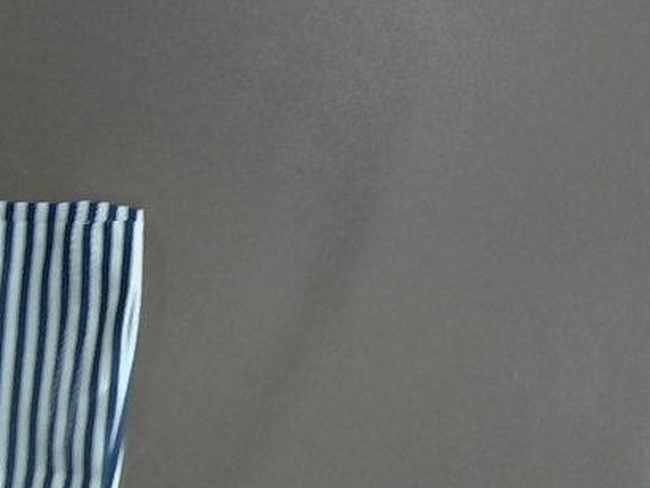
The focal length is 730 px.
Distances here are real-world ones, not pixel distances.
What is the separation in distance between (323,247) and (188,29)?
8.4 cm

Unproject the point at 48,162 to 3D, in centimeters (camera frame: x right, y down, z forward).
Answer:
(-8.6, -2.6, 22.4)

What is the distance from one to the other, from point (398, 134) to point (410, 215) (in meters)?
0.03

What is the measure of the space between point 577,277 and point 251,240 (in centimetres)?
12.2

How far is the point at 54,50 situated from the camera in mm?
225

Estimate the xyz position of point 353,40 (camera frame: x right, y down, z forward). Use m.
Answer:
(0.009, -0.069, 0.254)

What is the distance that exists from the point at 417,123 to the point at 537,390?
10.5cm

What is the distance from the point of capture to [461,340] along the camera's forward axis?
0.867 feet

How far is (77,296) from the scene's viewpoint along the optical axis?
0.22 m

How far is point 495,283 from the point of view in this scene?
0.27 m

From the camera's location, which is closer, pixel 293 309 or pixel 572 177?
pixel 293 309

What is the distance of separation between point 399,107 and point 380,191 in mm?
30

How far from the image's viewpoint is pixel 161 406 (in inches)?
9.18

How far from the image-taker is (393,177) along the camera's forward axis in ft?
0.85

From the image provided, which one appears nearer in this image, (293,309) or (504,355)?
(293,309)

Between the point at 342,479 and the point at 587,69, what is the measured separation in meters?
0.17

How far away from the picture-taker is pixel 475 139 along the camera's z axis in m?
0.27

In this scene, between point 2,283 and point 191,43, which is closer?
point 2,283

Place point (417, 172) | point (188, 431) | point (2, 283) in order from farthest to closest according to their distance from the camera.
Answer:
point (417, 172) → point (188, 431) → point (2, 283)

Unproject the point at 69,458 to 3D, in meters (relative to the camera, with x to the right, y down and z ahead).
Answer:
(-0.079, 0.066, 0.219)

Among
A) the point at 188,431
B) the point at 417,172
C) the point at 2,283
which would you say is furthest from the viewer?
the point at 417,172

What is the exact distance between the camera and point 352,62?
0.25 m

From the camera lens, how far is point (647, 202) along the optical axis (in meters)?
0.29
